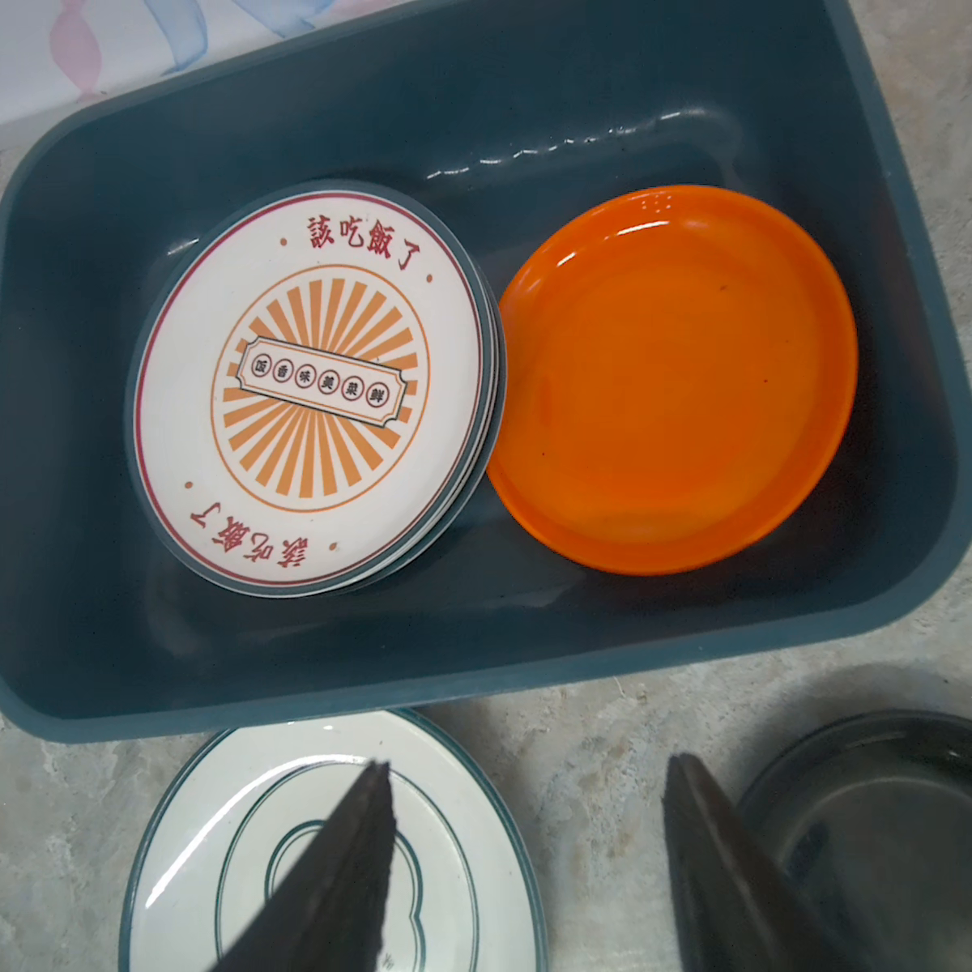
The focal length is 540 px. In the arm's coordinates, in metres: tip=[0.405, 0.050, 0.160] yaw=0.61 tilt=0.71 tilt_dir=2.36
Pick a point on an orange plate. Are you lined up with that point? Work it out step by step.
Orange plate: pixel (674, 379)
Spot straight below the gripper: (580, 695)
Error right in the picture ≈ 0.044 m
Error up in the picture ≈ 0.123 m
Picture right, in the arm's axes = (cos(yaw), sin(yaw)) = (cos(0.61), sin(0.61)) = (0.820, 0.573)
Picture up, in the arm's axes = (-sin(yaw), cos(yaw)) = (-0.573, 0.820)
Move = error right · picture right + error up · picture up = 0.044 · (0.820, 0.573) + 0.123 · (-0.573, 0.820) = (-0.034, 0.126) m
New position = tip + move = (0.405, 0.050) + (-0.034, 0.126) = (0.371, 0.176) m
Distance to move = √((-0.034)² + 0.126²) = 0.131 m
Lined up (within 0.02 m)? 0.131 ≥ 0.02, so no
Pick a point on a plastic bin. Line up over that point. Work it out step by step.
Plastic bin: pixel (60, 590)
Spot straight below the gripper: (580, 695)
Error right in the picture ≈ -0.218 m
Error up in the picture ≈ 0.041 m
Picture right, in the arm's axes = (cos(yaw), sin(yaw)) = (cos(0.61), sin(0.61)) = (0.820, 0.573)
Picture up, in the arm's axes = (-sin(yaw), cos(yaw)) = (-0.573, 0.820)
Move = error right · picture right + error up · picture up = -0.218 · (0.820, 0.573) + 0.041 · (-0.573, 0.820) = (-0.202, -0.091) m
New position = tip + move = (0.405, 0.050) + (-0.202, -0.091) = (0.203, -0.041) m
Distance to move = √((-0.202)² + (-0.091)²) = 0.222 m
Lined up before moving (within 0.02 m)? 0.222 ≥ 0.02, so no
